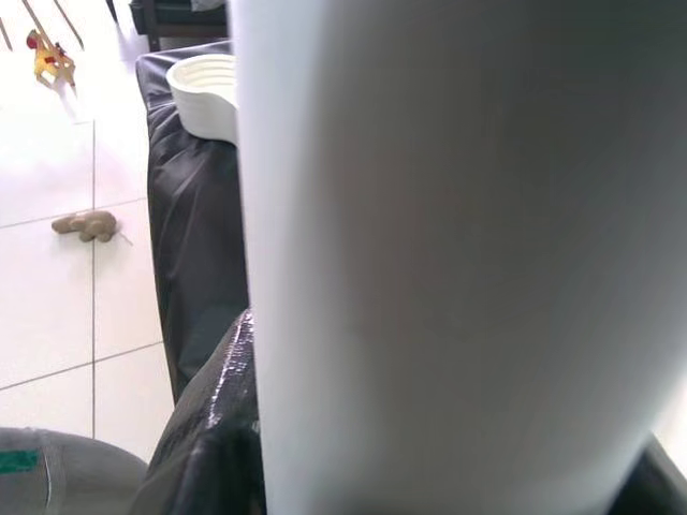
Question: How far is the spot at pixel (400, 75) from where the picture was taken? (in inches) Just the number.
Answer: 1.7

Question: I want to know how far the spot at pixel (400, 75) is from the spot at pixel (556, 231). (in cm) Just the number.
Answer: 2.4

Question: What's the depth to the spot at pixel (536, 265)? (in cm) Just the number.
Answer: 4.8

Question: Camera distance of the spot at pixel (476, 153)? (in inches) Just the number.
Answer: 1.8

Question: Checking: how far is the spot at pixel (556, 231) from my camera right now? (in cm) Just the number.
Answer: 4.7

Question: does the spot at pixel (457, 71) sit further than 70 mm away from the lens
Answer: no

